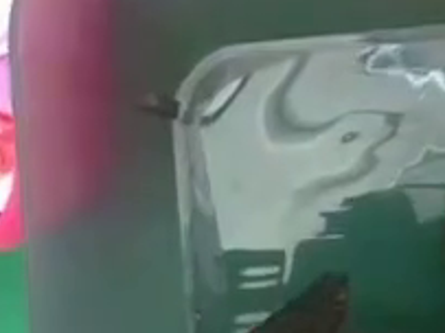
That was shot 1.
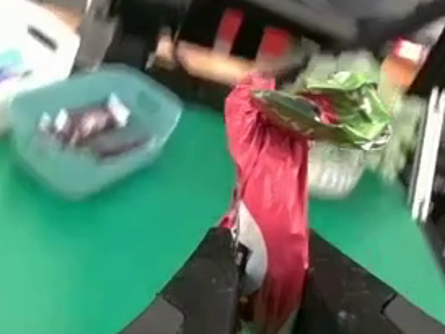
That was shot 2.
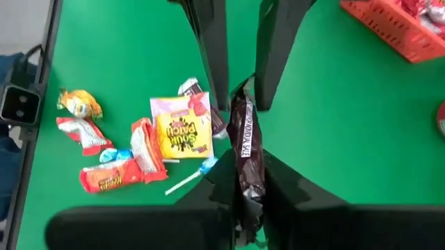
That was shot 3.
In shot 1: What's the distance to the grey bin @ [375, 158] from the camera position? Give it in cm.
Roughly 20.2 cm.

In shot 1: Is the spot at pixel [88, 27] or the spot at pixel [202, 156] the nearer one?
The spot at pixel [88, 27].

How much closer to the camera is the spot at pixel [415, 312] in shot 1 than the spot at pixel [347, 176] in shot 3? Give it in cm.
7.5 cm.

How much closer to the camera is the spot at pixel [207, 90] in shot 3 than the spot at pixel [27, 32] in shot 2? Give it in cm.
25.9 cm.

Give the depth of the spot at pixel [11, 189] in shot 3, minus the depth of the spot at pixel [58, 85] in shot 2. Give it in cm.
-20.5 cm.

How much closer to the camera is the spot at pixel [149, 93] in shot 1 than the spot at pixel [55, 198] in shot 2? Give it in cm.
25.8 cm.

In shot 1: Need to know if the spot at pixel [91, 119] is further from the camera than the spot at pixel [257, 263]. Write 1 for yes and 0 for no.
0

